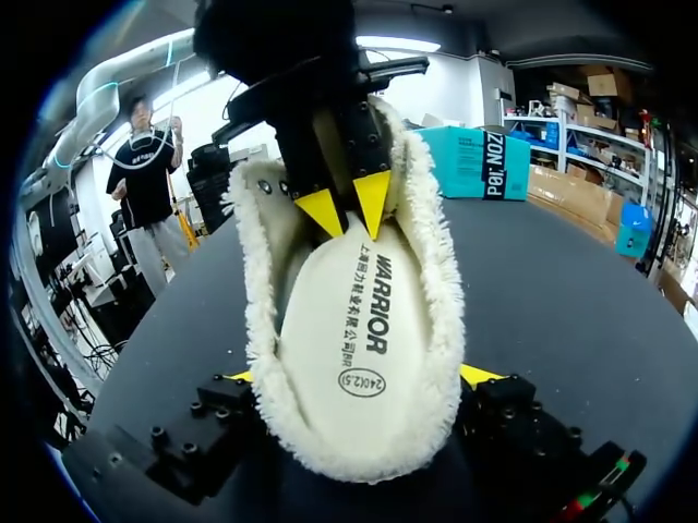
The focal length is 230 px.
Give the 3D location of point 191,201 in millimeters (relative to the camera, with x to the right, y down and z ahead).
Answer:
(-2205, -987, 2204)

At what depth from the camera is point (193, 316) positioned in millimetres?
162

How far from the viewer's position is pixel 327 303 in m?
0.093

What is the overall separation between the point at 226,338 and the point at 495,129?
294.7cm

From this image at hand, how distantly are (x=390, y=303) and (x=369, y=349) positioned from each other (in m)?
0.023

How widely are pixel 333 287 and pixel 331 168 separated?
0.227ft

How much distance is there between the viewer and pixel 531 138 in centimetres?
206.2

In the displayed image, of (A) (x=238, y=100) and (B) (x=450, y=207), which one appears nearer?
(A) (x=238, y=100)

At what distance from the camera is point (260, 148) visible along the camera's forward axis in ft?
8.538

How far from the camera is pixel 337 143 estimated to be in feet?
0.370

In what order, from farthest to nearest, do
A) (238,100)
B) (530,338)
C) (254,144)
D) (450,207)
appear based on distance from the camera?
1. (254,144)
2. (450,207)
3. (530,338)
4. (238,100)

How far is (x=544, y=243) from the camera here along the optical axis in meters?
0.237

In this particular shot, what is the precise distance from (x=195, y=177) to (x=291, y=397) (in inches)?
79.53

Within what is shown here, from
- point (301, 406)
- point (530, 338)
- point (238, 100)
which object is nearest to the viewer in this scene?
point (301, 406)

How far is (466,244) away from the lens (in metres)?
0.239

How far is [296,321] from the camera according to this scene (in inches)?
3.34

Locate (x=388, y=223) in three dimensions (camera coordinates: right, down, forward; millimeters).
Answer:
(15, -31, 130)

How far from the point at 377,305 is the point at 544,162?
10.587ft

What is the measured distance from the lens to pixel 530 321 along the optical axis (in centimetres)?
13.2

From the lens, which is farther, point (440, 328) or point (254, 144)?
point (254, 144)

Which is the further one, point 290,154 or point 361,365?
point 290,154

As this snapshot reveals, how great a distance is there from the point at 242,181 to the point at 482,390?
0.133m

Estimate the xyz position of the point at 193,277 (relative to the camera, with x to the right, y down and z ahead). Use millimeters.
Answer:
(-207, -1, 224)
